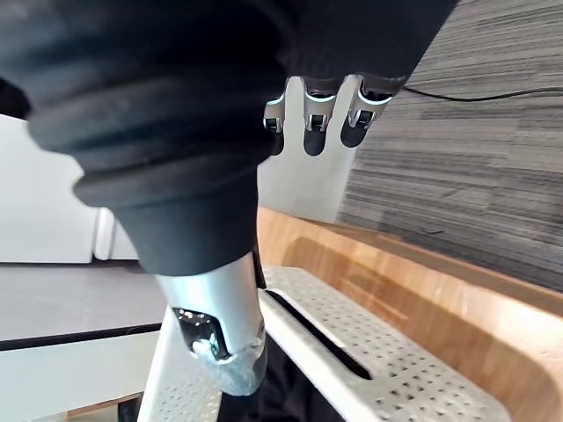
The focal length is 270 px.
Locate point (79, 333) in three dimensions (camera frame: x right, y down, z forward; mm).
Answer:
(-210, 122, 282)

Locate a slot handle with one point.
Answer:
[320, 333]

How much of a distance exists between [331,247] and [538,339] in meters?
0.166

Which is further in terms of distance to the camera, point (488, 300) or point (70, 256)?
point (70, 256)

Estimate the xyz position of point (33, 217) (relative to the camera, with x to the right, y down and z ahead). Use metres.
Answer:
(-0.339, -0.004, 0.368)

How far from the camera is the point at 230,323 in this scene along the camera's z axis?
0.192 feet

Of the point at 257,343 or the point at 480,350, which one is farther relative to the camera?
the point at 480,350

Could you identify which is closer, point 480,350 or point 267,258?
point 480,350

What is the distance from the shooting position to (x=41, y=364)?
0.266 m

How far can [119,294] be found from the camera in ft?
1.211

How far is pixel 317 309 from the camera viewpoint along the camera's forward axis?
0.191 metres

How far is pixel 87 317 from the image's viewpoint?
1.005ft

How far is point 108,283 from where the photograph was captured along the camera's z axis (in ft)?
1.279

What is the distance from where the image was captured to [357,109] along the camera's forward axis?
0.535 feet

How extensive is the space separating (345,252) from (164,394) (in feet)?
0.735

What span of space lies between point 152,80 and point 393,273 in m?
0.227

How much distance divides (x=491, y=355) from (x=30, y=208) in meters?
0.524

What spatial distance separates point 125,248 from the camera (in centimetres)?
42.8
